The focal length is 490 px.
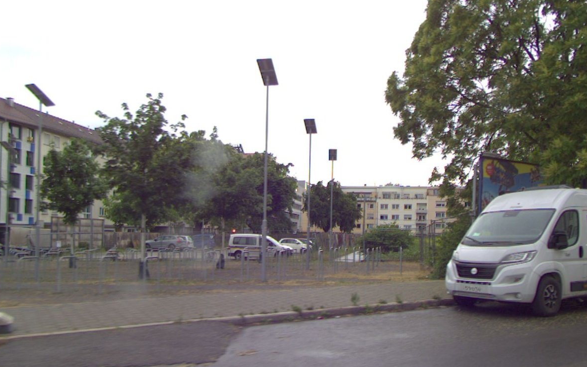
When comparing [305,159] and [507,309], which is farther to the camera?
[305,159]

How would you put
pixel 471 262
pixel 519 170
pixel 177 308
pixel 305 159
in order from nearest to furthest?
pixel 177 308
pixel 471 262
pixel 519 170
pixel 305 159

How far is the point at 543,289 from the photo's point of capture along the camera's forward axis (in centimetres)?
927

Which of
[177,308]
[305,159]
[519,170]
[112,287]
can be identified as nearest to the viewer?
[177,308]

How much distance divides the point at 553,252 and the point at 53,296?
1089 centimetres

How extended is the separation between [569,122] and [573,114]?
4.45ft

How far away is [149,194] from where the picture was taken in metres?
15.8

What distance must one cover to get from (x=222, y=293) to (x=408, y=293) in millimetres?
4202

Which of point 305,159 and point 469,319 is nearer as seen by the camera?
point 469,319

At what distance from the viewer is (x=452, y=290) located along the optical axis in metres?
10.1

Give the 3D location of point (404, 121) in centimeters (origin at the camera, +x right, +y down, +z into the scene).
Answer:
(425, -227, 1927)

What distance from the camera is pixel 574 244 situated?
993cm

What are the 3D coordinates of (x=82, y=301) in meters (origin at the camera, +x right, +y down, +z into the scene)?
(-4.37, 2.34, 9.79)

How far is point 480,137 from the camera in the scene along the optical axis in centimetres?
2317

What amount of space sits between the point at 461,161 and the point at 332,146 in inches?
441

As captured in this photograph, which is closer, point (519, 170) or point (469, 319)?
point (469, 319)

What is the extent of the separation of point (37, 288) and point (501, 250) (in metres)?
11.9

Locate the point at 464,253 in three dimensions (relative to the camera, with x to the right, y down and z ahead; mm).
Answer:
(3470, 1382, 10003)

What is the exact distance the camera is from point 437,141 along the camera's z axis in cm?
1787

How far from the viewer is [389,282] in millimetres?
12610

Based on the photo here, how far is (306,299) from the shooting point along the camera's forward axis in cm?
989

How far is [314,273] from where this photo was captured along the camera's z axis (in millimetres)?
16546

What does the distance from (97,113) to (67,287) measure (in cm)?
624
